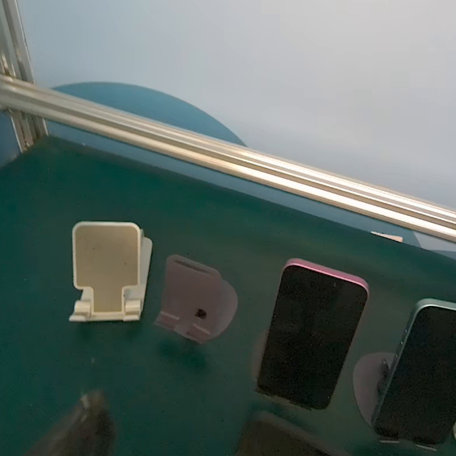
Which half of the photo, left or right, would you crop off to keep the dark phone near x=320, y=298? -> left
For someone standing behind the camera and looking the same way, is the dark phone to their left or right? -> right
